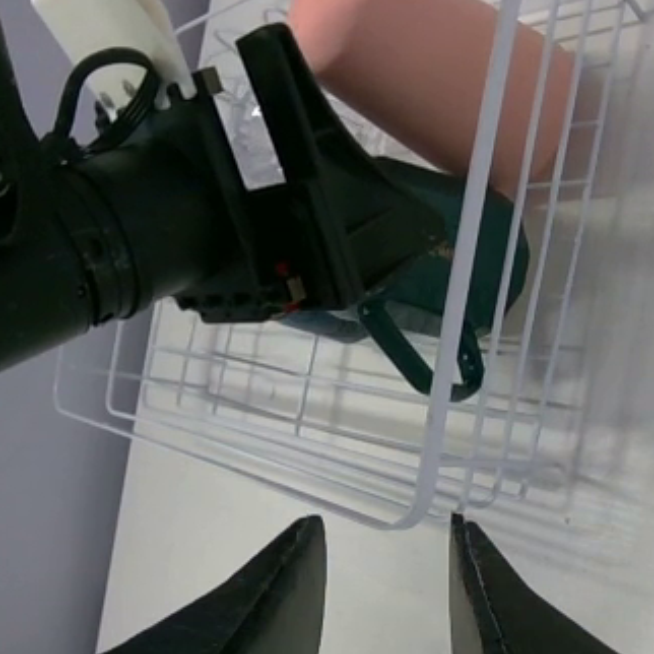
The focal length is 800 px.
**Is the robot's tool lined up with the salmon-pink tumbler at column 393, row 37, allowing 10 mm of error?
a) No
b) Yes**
a)

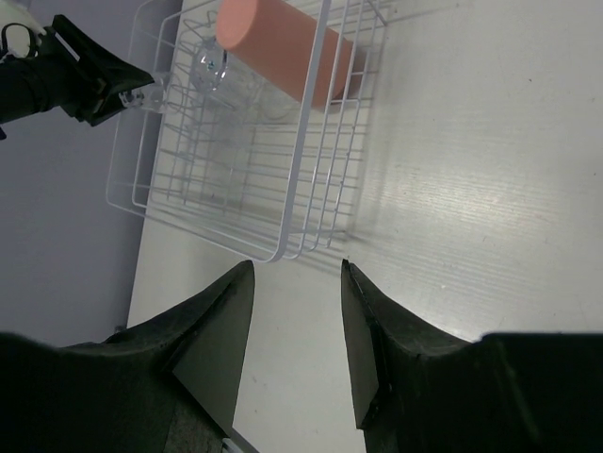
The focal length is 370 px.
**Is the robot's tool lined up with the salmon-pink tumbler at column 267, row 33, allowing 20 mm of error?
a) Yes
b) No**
b)

